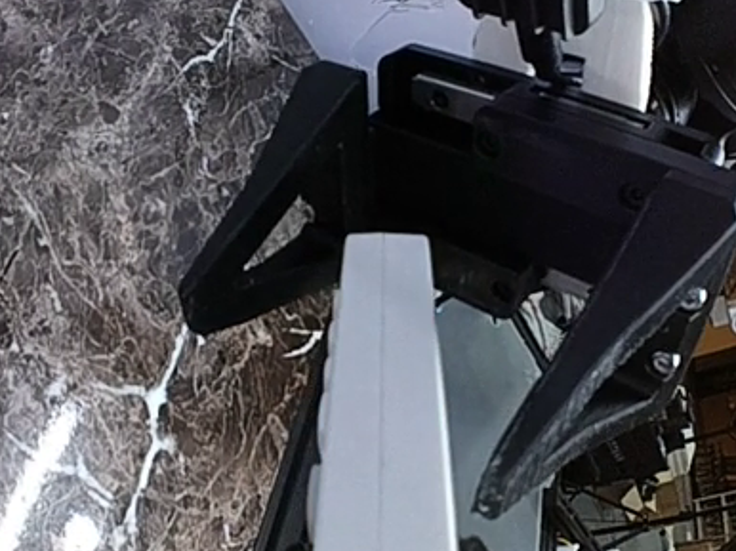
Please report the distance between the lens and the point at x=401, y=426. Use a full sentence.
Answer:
The point at x=401, y=426 appears at a camera distance of 10.1 centimetres.
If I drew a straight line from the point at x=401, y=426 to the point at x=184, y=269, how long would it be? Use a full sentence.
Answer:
The distance of the point at x=401, y=426 from the point at x=184, y=269 is about 33.2 centimetres.
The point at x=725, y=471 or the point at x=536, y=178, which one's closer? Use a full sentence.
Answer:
Comparing the point at x=536, y=178 with the point at x=725, y=471, the nearer to the camera is the point at x=536, y=178.
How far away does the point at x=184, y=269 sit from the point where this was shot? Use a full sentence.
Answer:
The distance between the camera and the point at x=184, y=269 comes out to 40.8 centimetres.
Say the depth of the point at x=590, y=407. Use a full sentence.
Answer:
The photo places the point at x=590, y=407 at a depth of 14.4 centimetres.
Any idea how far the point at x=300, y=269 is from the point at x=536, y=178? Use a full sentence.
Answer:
As the crow flies, the point at x=300, y=269 to the point at x=536, y=178 is 6.8 centimetres.
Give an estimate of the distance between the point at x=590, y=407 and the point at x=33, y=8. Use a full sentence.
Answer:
A string stretched from the point at x=590, y=407 to the point at x=33, y=8 would measure 37.2 centimetres.
